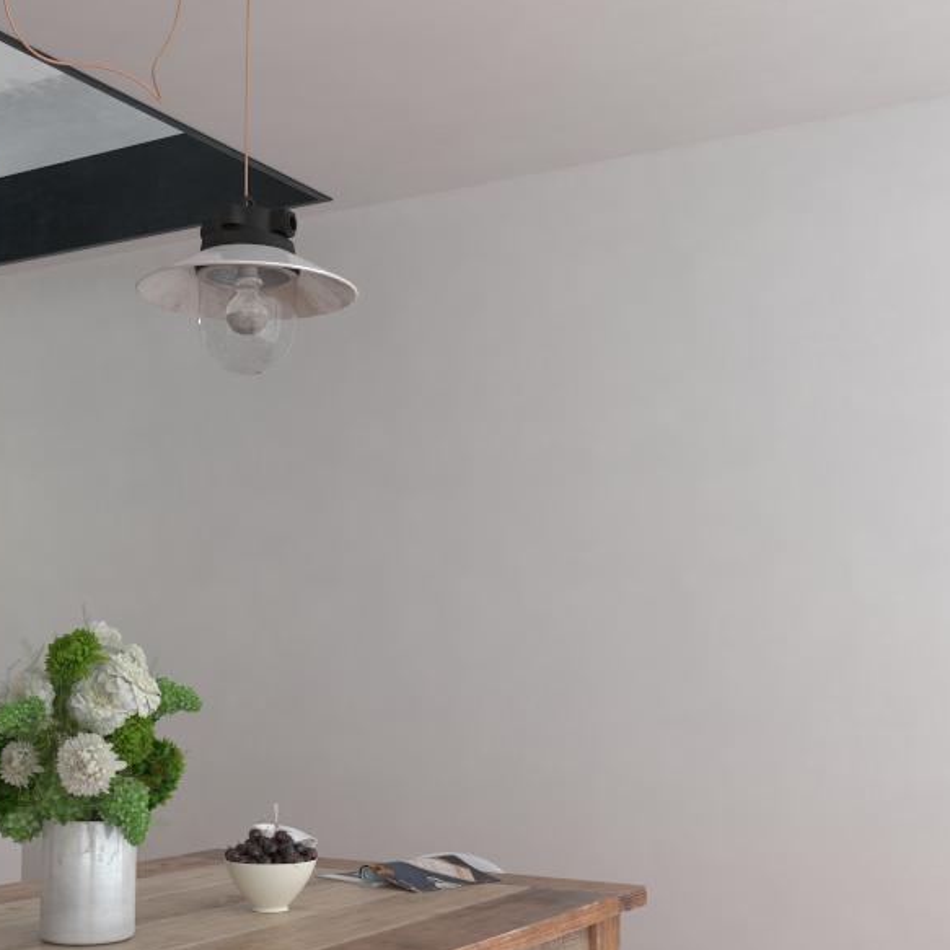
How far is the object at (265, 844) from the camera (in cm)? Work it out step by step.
Endpoints: (225, 852), (317, 852)
Real span ≈ 14.6 cm
Apparent span = 317 - 225 = 92 px
Focal length ≈ 1450 px
Distance from the camera = focal length · real span / apparent span = 1450 · 14.6 / 92 = 230.1 cm
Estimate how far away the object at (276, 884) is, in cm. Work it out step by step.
Endpoints: (228, 868), (314, 868)
Real span ≈ 13.6 cm
Apparent span = 314 - 228 = 86 px
Distance from the camera = focal length · real span / apparent span = 1450 · 13.6 / 86 = 229.3 cm
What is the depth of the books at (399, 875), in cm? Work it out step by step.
Endpoints: (322, 873), (498, 879)
Real span ≈ 31.9 cm
Apparent span = √((498 - 322)² + (879 - 873)²) = 176 px
Distance from the camera = focal length · real span / apparent span = 1450 · 31.9 / 176 = 262.8 cm
